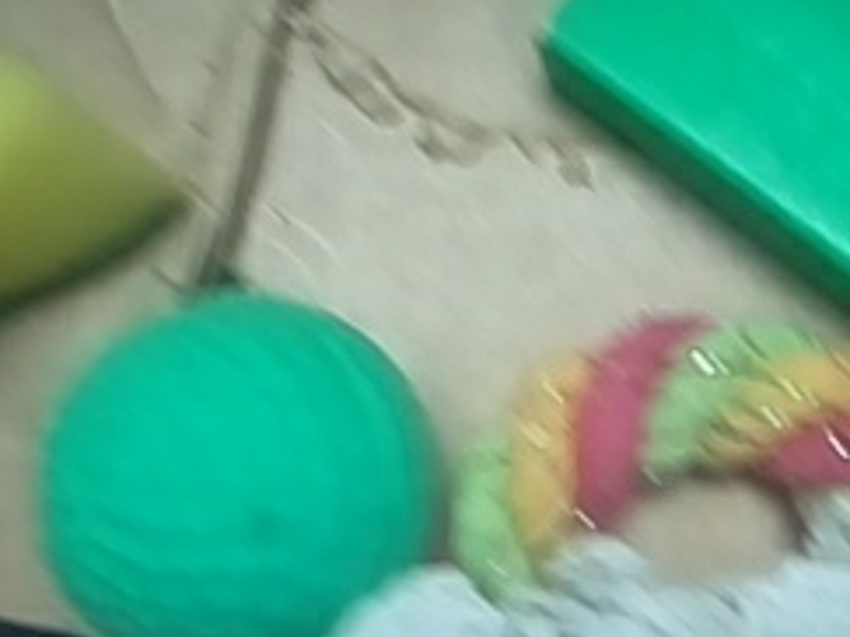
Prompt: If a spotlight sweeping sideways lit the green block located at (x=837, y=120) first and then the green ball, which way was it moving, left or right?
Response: Left.

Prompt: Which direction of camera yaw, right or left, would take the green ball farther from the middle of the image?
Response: Right.

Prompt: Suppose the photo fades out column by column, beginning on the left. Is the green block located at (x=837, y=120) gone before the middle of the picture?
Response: No.

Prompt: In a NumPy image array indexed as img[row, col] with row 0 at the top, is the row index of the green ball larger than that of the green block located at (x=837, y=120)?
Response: Yes.

